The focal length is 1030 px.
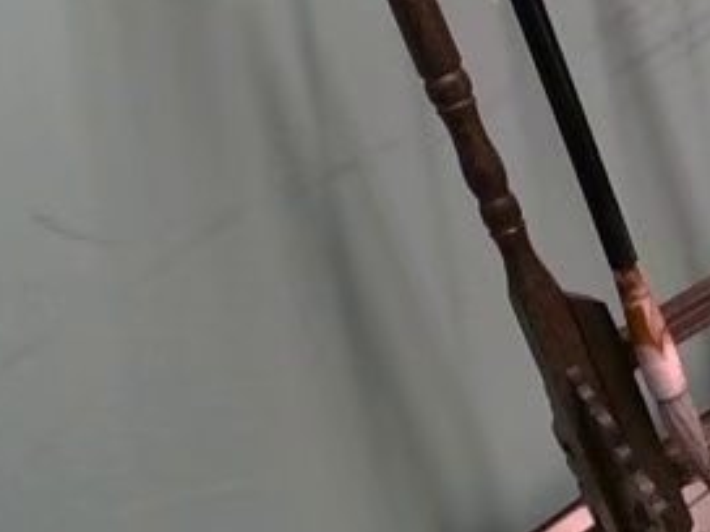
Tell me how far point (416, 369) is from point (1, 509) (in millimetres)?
148

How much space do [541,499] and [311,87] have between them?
0.597ft

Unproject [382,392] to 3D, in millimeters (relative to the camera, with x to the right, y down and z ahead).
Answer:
(11, 46, 389)

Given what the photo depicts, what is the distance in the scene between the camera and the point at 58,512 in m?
0.37

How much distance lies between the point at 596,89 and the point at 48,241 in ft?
0.68

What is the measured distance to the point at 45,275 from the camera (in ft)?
1.15

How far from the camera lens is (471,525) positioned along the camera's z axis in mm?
403

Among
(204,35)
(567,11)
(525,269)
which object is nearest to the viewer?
(525,269)

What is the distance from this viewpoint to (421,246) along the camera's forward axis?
380mm

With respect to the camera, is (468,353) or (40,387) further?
(468,353)

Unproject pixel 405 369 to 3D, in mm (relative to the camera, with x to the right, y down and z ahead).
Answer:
(20, 37, 389)

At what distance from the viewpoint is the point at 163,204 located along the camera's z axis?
1.164 ft

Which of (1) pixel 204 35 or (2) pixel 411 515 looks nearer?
(1) pixel 204 35

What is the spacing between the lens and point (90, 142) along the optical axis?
0.34m

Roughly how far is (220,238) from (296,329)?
0.04 meters

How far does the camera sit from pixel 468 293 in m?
0.39

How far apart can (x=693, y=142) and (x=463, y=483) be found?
0.526ft

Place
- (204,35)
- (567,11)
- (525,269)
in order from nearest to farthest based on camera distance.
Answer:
(525,269), (204,35), (567,11)

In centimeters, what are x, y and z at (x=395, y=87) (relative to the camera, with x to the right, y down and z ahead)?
(1.5, -6.4, 36.5)

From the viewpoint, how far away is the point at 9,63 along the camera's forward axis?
1.092ft

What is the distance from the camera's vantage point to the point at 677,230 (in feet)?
1.32

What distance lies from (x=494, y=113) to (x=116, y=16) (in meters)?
0.14
